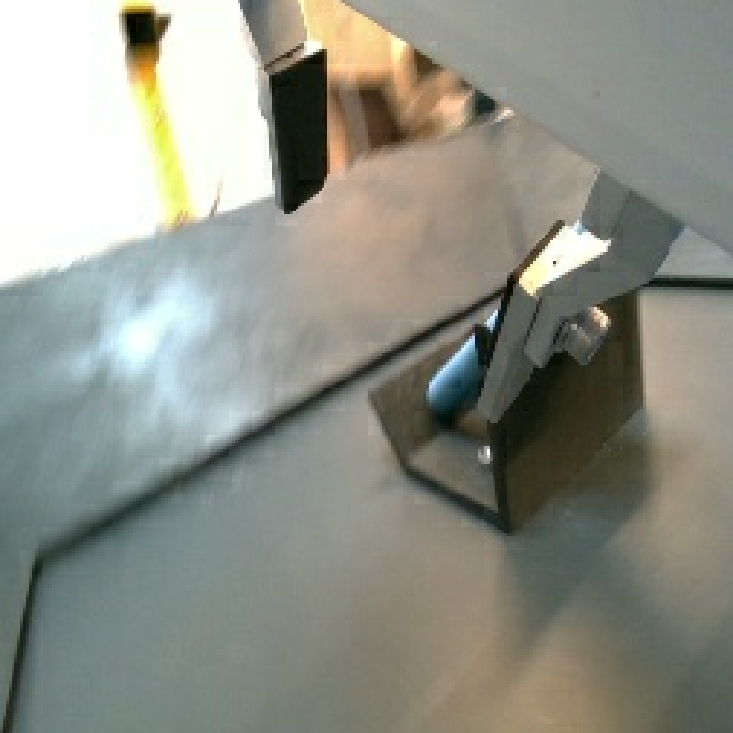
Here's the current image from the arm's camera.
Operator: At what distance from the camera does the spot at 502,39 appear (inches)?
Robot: The depth is 2.6 in.
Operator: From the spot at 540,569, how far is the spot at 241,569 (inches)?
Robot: I'd say 5.9 in.
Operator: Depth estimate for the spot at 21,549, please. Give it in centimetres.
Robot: Its depth is about 29.6 cm.
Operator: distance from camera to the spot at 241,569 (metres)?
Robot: 0.242 m from the camera.
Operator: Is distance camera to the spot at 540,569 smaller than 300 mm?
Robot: Yes
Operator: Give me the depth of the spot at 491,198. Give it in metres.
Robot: The depth is 0.587 m.
